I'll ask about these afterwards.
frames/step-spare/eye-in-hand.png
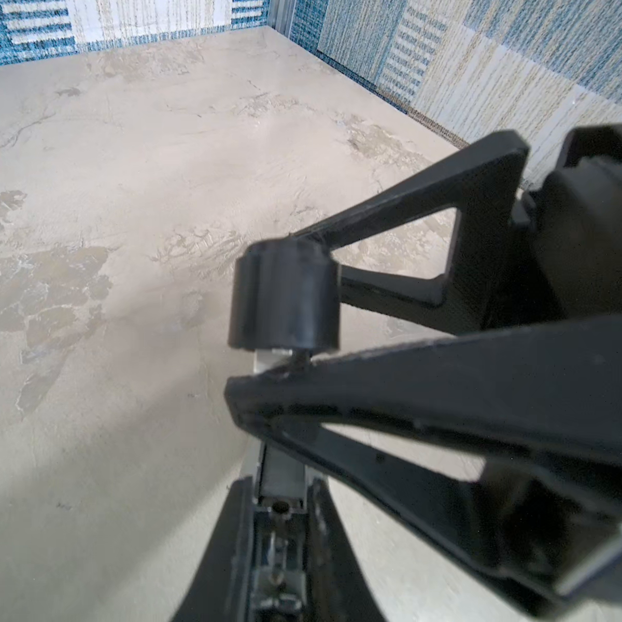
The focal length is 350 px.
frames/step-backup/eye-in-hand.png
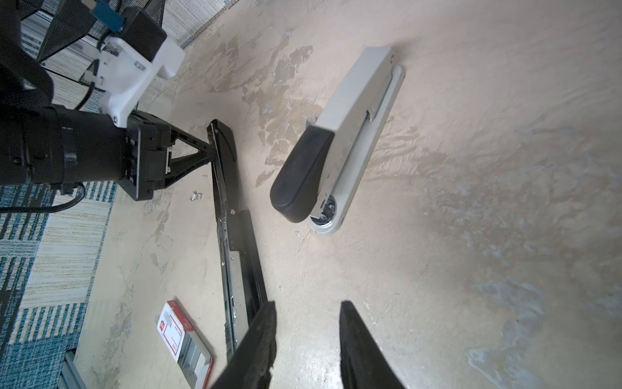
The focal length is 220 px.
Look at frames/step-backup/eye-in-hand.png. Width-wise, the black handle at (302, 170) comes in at 0.03 m.
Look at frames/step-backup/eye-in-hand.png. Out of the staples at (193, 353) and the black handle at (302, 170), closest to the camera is the black handle.
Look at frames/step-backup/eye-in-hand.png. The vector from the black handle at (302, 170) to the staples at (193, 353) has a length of 0.26 m.
